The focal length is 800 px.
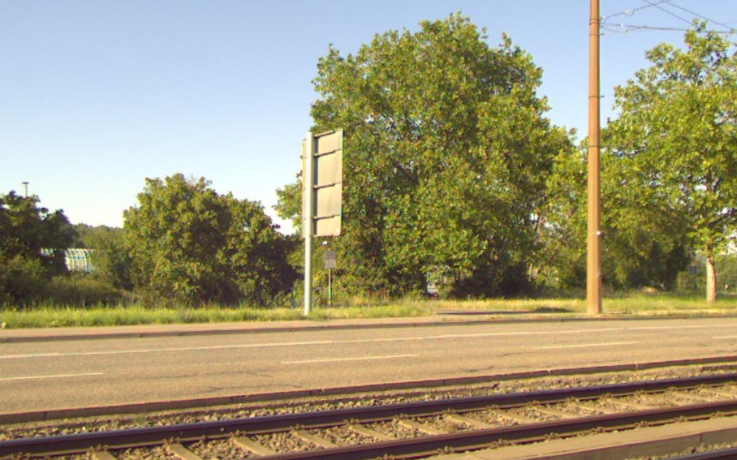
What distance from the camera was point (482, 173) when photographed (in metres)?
44.8

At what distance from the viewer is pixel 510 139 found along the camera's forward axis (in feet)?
144

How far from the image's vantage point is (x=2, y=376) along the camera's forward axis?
32.9 ft

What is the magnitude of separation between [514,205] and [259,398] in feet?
133

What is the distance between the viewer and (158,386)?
966 centimetres

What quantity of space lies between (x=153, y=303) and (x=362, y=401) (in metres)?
19.4

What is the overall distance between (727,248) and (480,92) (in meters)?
17.3

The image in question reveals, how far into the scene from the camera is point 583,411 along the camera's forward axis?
27.1 ft

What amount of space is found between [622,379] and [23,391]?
770 cm

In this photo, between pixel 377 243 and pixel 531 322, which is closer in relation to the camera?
pixel 531 322

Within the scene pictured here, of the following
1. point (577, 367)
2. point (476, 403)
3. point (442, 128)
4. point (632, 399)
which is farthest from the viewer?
point (442, 128)

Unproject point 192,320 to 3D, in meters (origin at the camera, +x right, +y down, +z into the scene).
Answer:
(-4.50, 2.22, 20.01)

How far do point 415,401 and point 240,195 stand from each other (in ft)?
152

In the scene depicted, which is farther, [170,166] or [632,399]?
[170,166]

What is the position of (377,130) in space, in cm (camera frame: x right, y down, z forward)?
(39, -551, 4637)

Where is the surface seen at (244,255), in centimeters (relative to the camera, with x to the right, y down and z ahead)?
(-802, 154, 5086)

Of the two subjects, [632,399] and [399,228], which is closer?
[632,399]

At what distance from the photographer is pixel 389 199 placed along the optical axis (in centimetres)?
4441

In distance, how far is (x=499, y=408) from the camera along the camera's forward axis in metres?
9.38

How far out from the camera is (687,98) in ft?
121

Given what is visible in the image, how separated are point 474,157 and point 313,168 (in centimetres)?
2410

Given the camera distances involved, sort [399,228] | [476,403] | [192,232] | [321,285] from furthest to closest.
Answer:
[399,228], [321,285], [192,232], [476,403]

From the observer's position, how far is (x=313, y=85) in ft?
166
